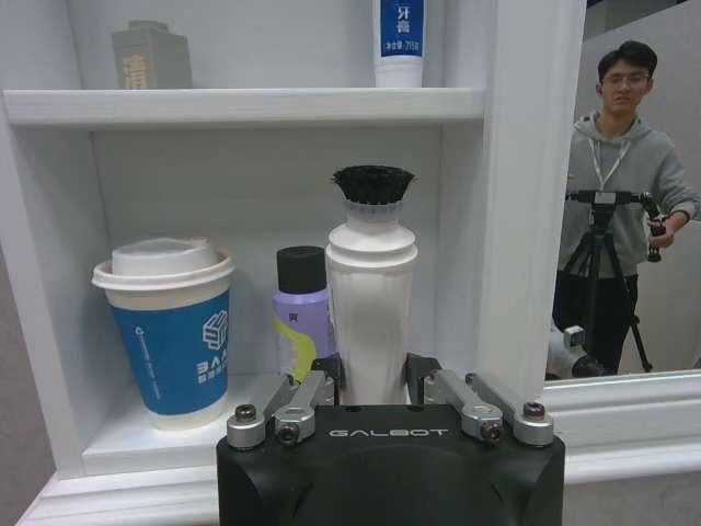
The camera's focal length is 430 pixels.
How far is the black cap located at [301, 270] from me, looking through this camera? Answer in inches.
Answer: 11.6 inches
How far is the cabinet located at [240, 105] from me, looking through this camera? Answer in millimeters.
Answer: 239 millimeters
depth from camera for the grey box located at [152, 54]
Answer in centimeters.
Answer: 26.1 centimeters
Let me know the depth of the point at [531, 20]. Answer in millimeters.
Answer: 227 millimeters
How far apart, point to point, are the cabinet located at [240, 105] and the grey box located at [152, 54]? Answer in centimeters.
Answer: 7.5 centimeters
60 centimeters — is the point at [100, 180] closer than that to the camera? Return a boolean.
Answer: true
